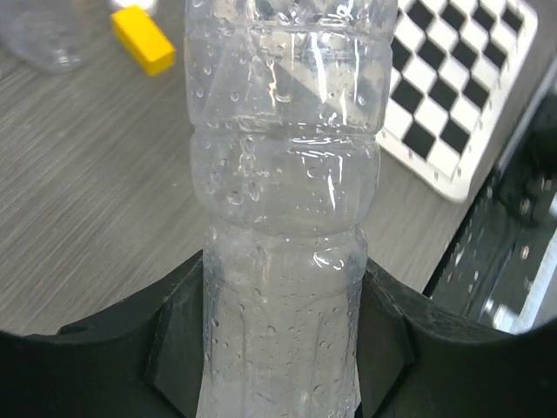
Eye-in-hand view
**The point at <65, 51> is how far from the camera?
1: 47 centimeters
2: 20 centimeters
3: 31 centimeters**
3

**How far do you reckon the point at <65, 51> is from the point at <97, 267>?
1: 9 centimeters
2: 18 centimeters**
2

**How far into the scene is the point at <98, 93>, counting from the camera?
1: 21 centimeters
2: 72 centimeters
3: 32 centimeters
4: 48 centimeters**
3

